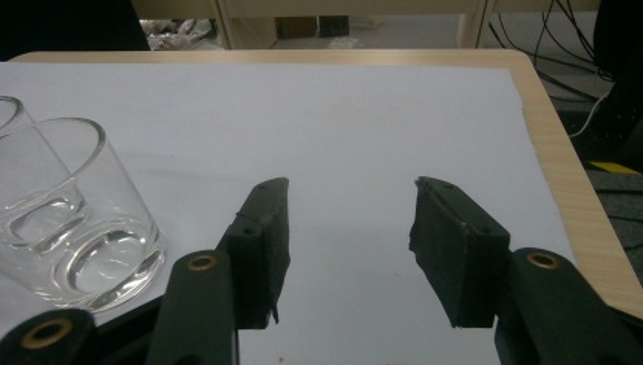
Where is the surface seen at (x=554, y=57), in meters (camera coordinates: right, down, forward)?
(1.213, -0.649, 1.730)

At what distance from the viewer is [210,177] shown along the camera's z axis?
260mm

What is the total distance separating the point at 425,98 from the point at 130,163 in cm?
26.8

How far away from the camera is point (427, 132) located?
0.904 feet

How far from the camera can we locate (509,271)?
68mm

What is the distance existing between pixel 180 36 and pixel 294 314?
2577mm

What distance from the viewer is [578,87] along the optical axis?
4.942 ft

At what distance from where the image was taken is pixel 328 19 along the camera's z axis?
86.14 inches

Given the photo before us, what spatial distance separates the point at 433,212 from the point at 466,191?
154 millimetres

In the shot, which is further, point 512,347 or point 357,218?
point 357,218

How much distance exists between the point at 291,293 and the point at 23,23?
1.42 meters

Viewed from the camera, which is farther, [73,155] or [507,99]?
[507,99]

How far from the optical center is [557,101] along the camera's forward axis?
144.1 centimetres

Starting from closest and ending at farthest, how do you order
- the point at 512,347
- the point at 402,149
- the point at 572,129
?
the point at 512,347 < the point at 402,149 < the point at 572,129

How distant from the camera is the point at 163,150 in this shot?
29.2 cm

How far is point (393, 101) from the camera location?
1.029ft

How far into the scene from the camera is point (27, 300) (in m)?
0.20

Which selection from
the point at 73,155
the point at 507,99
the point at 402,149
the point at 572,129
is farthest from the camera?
the point at 572,129

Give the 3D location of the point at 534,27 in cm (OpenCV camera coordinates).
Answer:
(126.4, -92.4, 197.2)

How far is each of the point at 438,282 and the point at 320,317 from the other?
0.336 feet

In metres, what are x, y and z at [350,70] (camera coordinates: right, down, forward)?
(0.031, -0.122, 0.365)

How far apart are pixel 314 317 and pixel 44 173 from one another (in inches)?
6.62

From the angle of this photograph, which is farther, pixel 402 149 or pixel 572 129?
pixel 572 129
